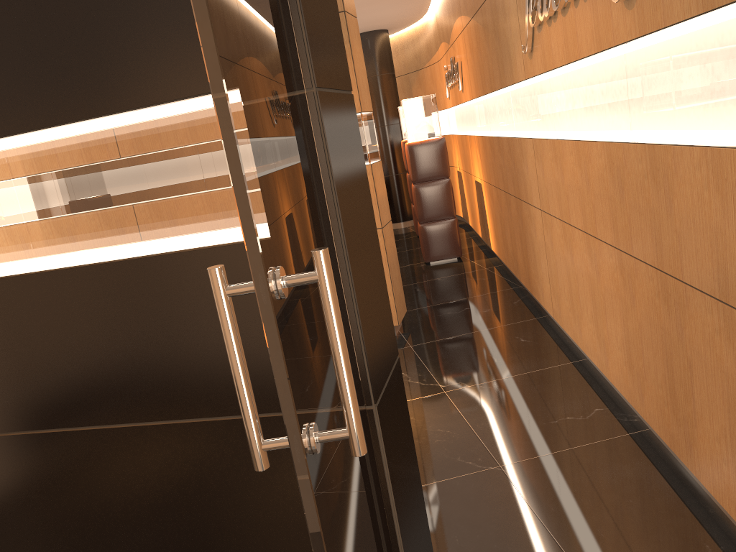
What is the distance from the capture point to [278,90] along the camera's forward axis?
3.88 ft

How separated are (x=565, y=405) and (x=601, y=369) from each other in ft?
1.05

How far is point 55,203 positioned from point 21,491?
102 centimetres

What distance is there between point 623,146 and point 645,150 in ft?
0.78

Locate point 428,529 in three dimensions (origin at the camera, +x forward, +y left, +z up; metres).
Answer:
(2.29, -0.22, -0.91)

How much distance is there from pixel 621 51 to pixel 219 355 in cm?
204

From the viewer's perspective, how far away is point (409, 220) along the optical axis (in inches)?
440

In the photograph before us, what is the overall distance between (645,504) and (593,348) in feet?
4.28

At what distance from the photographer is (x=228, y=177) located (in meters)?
1.73

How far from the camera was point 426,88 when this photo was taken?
1090cm

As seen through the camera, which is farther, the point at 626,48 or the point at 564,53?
the point at 564,53

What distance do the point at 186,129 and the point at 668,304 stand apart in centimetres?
198

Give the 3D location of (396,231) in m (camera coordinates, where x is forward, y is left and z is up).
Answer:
(10.96, -0.49, 0.77)

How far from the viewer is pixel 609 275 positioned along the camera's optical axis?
3.27m

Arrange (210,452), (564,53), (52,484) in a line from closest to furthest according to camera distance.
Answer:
(210,452) < (52,484) < (564,53)

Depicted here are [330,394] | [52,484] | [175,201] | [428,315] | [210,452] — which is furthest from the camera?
[428,315]

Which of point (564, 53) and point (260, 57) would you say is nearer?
point (260, 57)

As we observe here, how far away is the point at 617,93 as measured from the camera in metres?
2.76

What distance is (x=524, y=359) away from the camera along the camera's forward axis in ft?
14.4

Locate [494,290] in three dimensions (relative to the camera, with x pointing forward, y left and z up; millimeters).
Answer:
(6240, -1235, -137)

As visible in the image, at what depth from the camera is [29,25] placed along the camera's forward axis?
5.68 feet

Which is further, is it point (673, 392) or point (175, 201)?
point (673, 392)

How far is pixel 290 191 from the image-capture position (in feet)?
3.71
